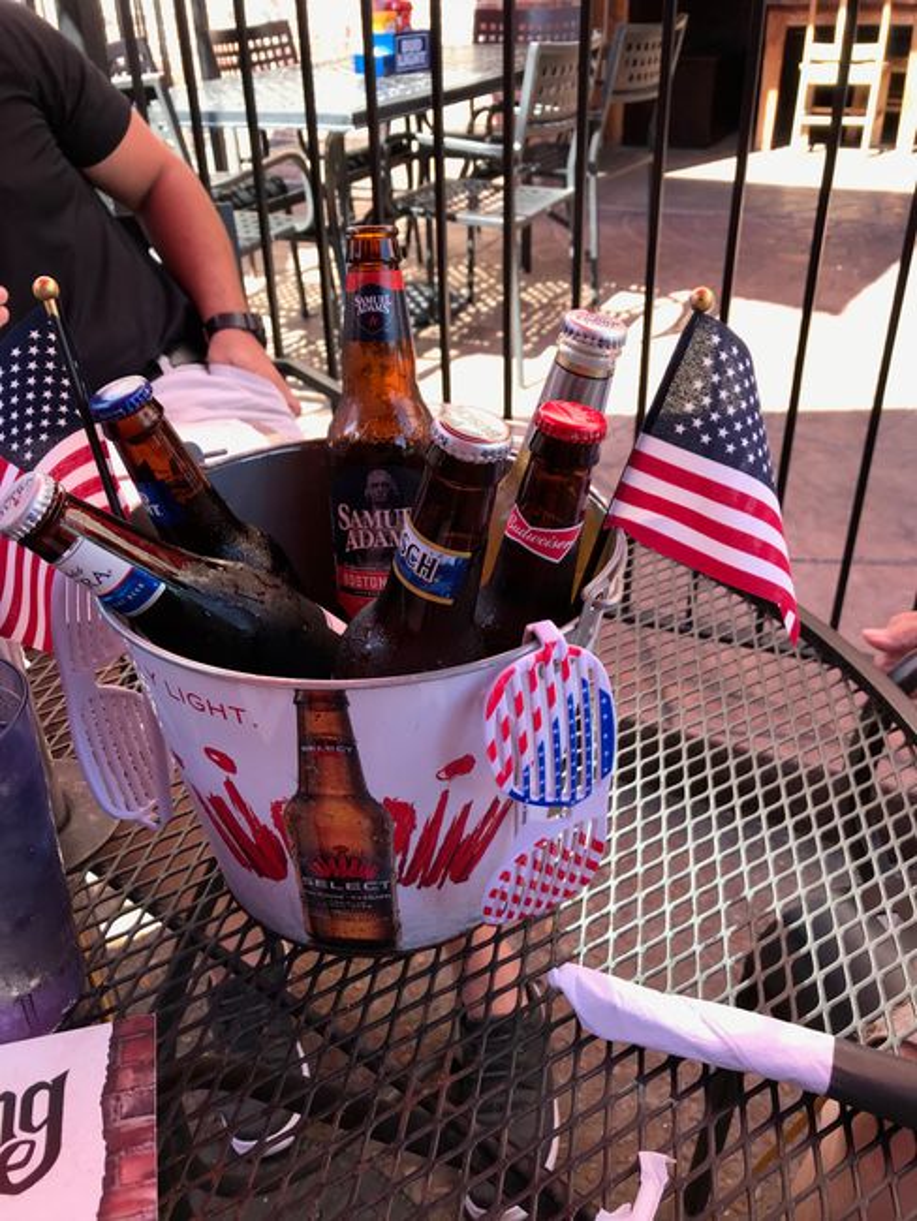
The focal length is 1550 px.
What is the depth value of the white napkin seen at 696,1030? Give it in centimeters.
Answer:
approximately 66.4 cm
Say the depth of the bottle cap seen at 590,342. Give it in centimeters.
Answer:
approximately 69.1 cm
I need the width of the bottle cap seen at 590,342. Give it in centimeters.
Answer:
approximately 3.3 cm
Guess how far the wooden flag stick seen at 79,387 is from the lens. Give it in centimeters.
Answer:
approximately 68.8 cm
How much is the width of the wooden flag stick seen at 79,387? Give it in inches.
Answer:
approximately 0.2 in
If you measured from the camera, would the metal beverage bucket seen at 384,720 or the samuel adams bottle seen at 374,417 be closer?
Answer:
the metal beverage bucket
